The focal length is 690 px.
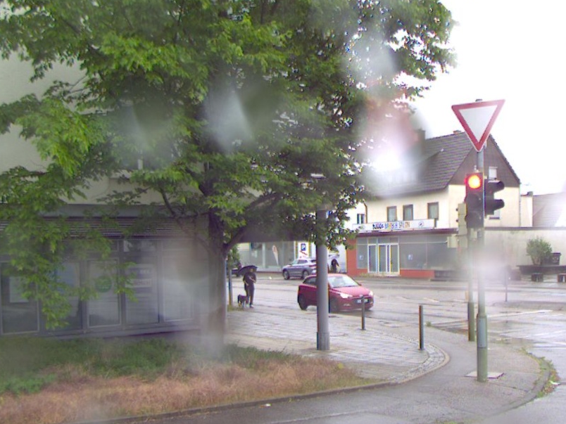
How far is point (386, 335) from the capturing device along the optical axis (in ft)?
54.6

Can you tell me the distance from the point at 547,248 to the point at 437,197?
848cm

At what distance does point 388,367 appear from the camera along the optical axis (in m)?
11.3

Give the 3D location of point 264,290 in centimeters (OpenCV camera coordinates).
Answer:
(-104, 425, 3886)

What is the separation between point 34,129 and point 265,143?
408 cm

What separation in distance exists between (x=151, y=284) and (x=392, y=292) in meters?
22.6

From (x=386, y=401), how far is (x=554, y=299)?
19.2 metres

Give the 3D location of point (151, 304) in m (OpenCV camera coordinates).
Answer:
(-2.53, 1.71, 13.23)

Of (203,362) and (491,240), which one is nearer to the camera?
(203,362)

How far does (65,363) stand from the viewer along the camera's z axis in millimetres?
7976

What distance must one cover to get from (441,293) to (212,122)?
83.9 ft

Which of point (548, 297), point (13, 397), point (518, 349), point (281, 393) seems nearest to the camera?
point (13, 397)

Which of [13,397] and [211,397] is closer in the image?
[13,397]

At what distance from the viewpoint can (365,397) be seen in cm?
836

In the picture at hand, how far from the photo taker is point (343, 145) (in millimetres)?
9731

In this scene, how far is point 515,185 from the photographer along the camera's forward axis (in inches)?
2155

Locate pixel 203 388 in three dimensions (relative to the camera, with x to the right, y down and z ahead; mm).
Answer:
(-881, 1874, 7513)

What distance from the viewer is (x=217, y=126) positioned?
8221mm

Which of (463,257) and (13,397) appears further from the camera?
(463,257)

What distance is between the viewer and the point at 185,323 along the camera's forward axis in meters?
13.2

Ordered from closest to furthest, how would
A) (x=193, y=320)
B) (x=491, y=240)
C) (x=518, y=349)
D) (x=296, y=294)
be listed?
(x=193, y=320)
(x=518, y=349)
(x=296, y=294)
(x=491, y=240)

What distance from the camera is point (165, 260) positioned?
44.0ft

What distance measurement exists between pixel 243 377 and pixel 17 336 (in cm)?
434
